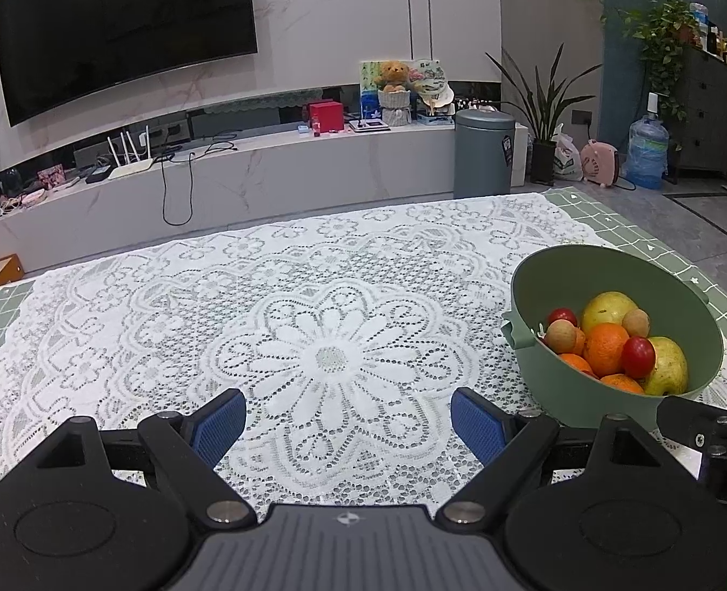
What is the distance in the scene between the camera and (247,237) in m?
0.573

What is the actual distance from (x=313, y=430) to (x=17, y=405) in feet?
1.073

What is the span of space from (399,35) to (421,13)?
16.1 cm

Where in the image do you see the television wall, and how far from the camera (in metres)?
(124, 24), 1.140 metres

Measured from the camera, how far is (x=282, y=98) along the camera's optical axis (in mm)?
1636

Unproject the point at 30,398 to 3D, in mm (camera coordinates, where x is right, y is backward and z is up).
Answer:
(-350, -307, -109)

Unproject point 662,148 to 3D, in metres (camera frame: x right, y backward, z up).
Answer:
(1.749, -1.749, 0.851)

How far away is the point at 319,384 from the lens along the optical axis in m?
0.331

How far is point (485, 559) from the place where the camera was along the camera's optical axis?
49 mm

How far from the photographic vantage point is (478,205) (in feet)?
2.073

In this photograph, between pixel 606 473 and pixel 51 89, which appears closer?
pixel 606 473

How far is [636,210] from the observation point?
163.8 cm

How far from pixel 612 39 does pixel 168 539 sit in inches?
107.74

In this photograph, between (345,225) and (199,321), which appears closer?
(199,321)

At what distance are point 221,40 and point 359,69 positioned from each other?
624 mm

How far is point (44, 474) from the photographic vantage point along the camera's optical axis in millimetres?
57

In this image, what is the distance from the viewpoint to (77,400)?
311 millimetres

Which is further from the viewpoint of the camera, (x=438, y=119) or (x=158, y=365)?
(x=438, y=119)

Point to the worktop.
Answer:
(129, 316)
